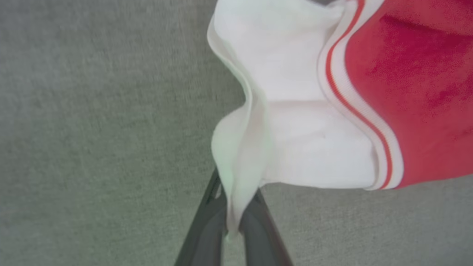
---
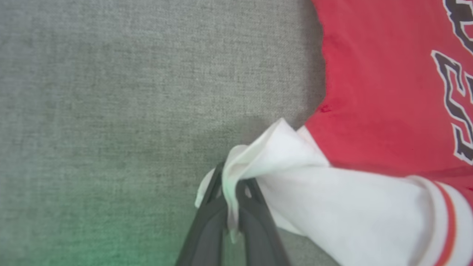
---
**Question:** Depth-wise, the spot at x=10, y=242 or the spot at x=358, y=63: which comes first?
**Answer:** spot at x=10, y=242

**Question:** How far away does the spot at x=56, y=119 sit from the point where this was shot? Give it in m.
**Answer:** 0.083

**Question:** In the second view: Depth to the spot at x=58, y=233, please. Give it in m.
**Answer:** 0.078

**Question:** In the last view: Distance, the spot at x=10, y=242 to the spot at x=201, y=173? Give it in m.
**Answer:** 0.071

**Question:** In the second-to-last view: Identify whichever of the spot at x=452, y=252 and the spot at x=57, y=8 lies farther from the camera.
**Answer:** spot at x=452, y=252

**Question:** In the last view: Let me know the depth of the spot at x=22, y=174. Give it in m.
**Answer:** 0.078

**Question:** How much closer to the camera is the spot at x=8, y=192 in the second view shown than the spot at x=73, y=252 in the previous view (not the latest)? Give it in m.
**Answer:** 0.041

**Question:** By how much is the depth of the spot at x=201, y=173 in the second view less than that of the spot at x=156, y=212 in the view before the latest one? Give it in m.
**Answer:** 0.028

